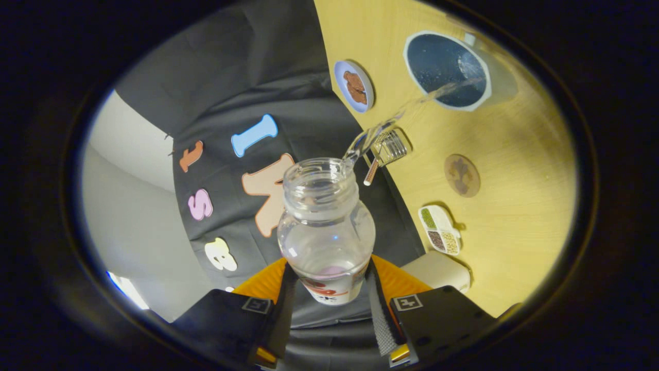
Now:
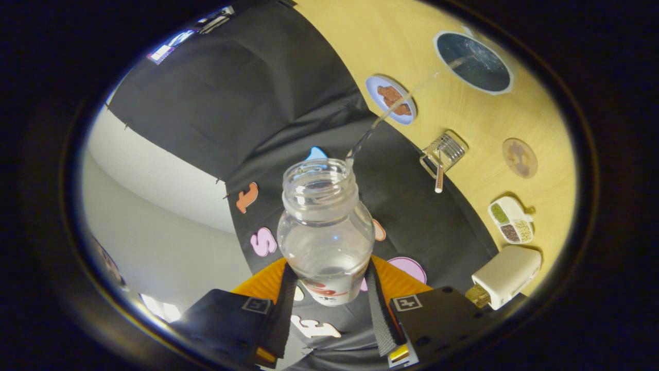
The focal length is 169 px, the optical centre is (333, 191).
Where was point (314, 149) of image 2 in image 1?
[266, 117]
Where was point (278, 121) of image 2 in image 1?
[240, 84]
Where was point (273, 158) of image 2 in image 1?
[224, 121]
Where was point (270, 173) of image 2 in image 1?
[218, 134]
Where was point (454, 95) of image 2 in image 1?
[415, 98]
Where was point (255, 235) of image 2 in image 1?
[193, 196]
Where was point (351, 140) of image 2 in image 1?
[307, 116]
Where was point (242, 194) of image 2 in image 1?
[187, 151]
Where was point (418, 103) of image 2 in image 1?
[377, 95]
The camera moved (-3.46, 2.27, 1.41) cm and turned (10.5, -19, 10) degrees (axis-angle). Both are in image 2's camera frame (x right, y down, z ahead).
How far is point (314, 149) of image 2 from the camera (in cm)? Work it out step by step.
Match in image 1: (266, 117)
Lens distortion: too large to triangulate
Depth by eye ≈ 97.7 cm
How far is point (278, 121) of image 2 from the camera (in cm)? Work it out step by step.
Match in image 1: (240, 84)
Lens distortion: too large to triangulate
Depth by eye ≈ 109.2 cm
